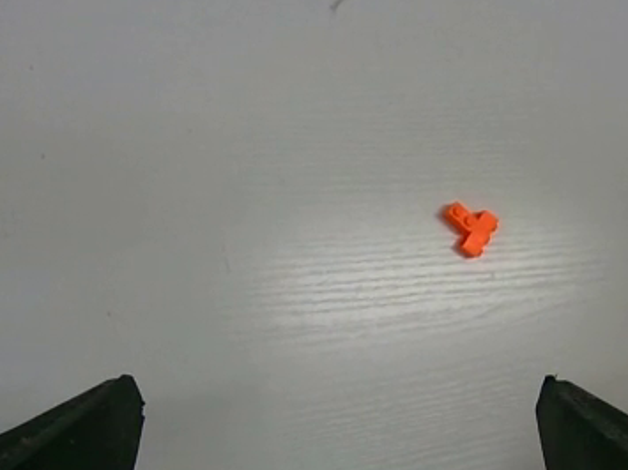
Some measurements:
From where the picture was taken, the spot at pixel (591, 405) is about 11.6 cm away.
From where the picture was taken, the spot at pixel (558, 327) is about 36.5 cm away.
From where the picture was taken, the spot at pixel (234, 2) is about 35.2 cm away.
